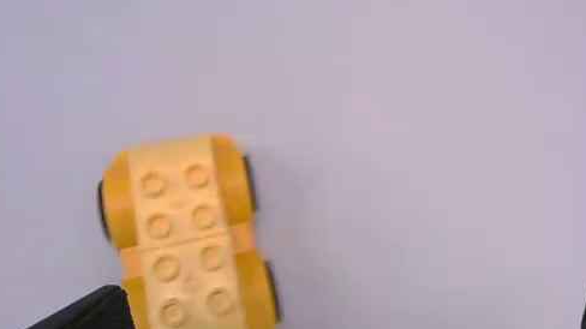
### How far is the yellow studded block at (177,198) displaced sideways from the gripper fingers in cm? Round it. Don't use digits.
Left: seven centimetres.

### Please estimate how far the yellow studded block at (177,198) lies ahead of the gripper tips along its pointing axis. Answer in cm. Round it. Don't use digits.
Eight centimetres.

